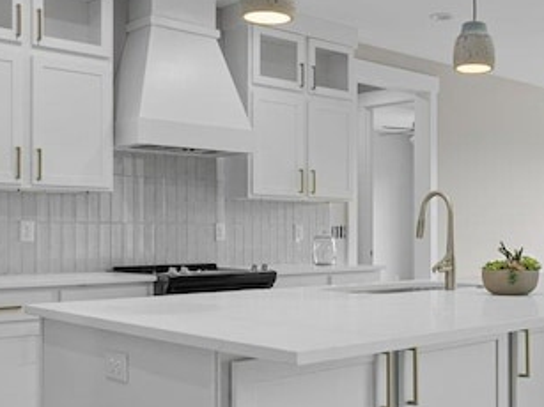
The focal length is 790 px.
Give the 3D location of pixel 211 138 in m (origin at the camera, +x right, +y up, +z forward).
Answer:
(-0.34, 0.37, 4.73)

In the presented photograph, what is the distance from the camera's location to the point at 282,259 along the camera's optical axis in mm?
5728

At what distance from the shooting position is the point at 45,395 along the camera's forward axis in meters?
2.48

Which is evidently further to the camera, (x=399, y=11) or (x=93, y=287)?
(x=399, y=11)

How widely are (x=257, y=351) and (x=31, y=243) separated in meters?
3.18

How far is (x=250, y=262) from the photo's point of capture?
552 cm

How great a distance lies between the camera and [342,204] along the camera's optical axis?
20.3 feet

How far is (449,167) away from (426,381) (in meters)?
4.88

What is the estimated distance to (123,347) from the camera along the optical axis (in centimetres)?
215

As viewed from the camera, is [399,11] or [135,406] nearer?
[135,406]

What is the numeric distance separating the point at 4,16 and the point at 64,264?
137 centimetres

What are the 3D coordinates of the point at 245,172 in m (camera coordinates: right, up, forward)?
(-0.16, 0.20, 5.19)

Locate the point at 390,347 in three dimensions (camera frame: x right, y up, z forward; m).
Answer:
(0.27, -0.33, 1.77)

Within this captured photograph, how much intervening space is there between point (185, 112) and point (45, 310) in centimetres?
239

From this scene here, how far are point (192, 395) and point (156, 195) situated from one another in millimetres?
3279

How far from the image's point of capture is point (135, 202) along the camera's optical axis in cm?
499

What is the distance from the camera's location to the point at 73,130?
4.43 m

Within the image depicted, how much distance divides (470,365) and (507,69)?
17.3 feet

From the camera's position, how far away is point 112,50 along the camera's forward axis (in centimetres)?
459

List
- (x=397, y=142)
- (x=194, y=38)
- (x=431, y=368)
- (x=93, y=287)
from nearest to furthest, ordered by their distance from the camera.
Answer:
(x=431, y=368) → (x=93, y=287) → (x=194, y=38) → (x=397, y=142)

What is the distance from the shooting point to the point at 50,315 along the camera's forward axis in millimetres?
2401

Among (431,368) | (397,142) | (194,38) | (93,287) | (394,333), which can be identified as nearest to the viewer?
(394,333)

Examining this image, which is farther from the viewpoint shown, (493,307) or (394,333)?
(493,307)
